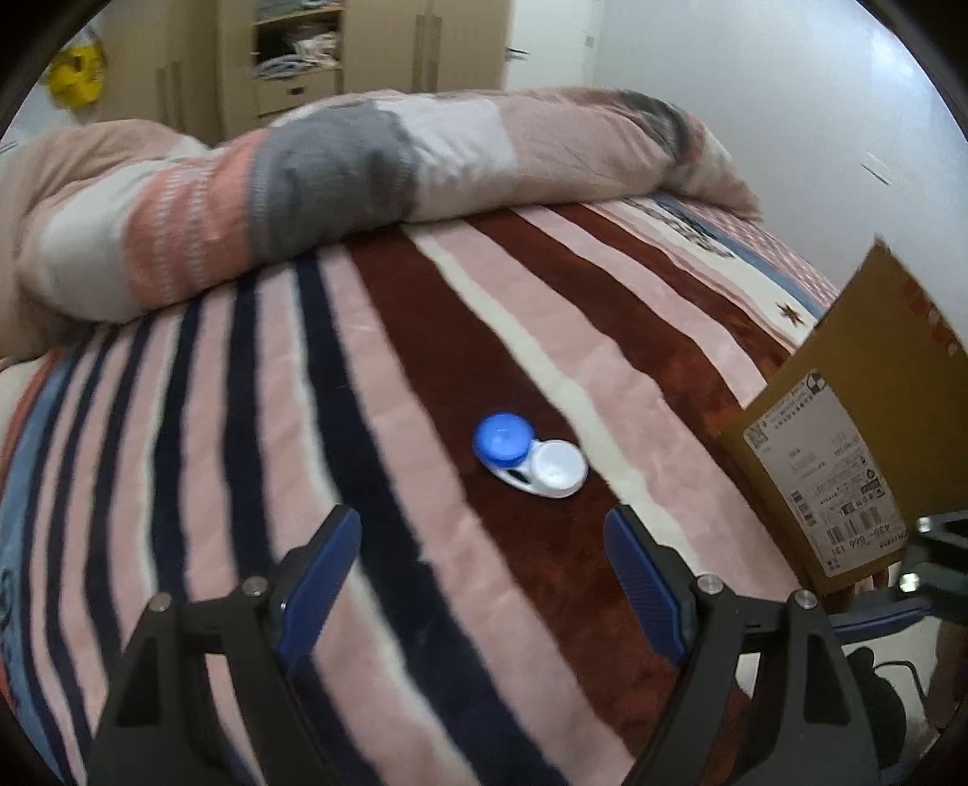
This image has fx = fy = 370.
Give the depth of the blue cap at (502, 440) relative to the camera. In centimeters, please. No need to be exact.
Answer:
20 cm
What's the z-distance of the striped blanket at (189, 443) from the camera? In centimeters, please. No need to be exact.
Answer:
20 cm
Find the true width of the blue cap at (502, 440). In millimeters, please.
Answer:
30 mm
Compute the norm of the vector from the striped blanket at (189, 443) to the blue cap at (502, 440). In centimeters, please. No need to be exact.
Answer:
22 cm
